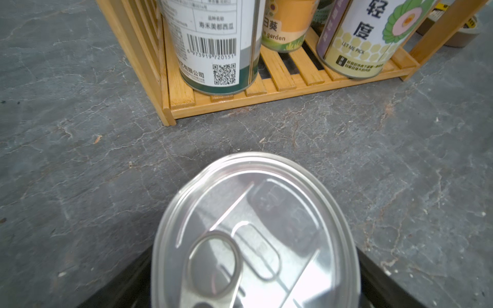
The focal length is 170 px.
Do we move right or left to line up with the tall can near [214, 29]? left
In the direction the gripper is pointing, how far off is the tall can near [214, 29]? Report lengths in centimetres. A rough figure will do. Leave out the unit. 6
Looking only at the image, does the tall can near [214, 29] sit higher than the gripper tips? yes
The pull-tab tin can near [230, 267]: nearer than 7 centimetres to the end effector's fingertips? yes
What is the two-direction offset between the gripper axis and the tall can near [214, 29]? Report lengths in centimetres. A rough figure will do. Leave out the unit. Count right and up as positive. [-2, 10]
